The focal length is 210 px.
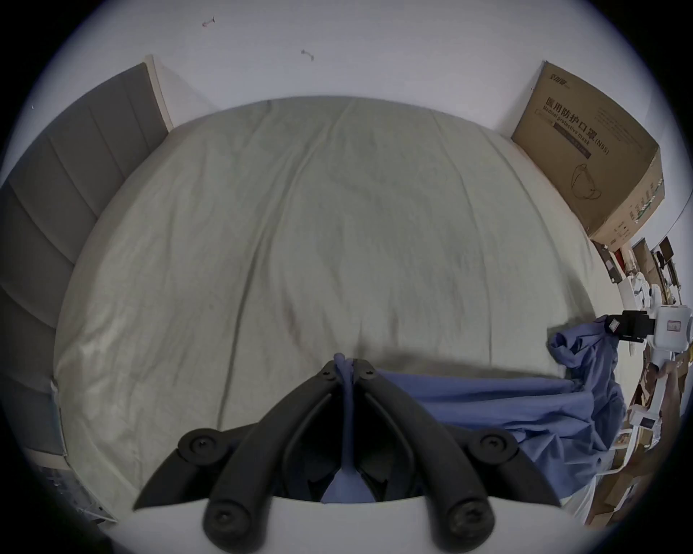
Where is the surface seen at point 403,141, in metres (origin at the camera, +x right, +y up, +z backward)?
(0.119, 0.287, -0.361)

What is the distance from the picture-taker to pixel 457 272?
218 millimetres

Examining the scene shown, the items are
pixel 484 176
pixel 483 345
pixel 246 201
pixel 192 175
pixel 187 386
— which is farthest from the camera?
pixel 484 176

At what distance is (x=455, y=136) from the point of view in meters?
0.428

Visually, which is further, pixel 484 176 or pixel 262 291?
pixel 484 176

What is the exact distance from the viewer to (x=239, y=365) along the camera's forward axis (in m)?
0.159

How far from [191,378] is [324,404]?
0.166m

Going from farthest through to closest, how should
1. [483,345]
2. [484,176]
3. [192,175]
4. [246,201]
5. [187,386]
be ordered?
[484,176] → [192,175] → [246,201] → [483,345] → [187,386]

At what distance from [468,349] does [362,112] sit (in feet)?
1.924

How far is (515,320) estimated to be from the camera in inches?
7.69

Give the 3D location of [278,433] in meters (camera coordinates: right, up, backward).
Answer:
(-0.021, -0.049, -0.050)

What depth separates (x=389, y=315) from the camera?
0.627ft

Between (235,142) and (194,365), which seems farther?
(235,142)

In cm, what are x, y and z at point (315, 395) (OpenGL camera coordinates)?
(-1.3, -4.8, -7.5)

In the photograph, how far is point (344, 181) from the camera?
27.6cm

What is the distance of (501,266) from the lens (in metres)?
0.229

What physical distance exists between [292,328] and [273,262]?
7.4 cm

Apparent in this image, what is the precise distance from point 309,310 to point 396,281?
9.2 cm

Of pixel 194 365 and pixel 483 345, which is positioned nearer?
pixel 194 365

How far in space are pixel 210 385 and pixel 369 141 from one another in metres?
0.453

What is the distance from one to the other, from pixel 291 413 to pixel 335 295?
0.456 ft

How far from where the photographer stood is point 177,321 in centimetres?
16.9

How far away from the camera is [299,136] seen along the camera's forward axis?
34.5 centimetres
